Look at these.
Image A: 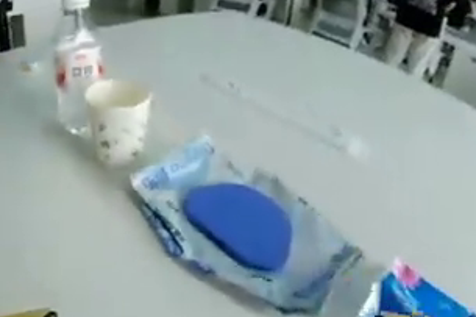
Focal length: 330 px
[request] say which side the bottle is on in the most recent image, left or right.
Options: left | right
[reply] left
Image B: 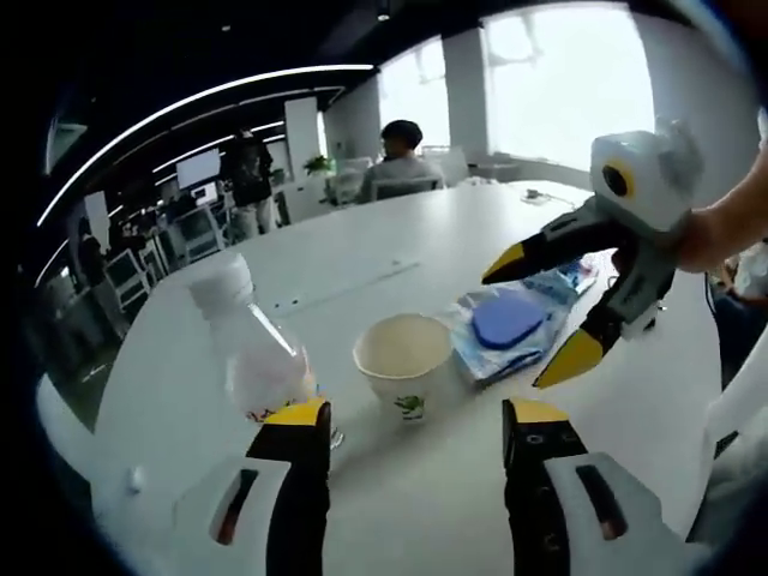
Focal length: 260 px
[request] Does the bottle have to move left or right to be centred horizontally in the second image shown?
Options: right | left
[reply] right
